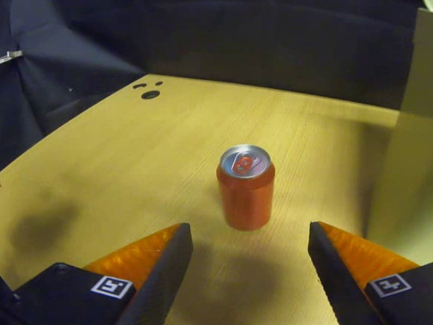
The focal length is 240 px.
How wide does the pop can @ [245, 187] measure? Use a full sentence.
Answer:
The width of the pop can @ [245, 187] is 5.4 cm.
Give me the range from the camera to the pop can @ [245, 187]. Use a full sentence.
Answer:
The pop can @ [245, 187] sits 22.8 cm from the camera.
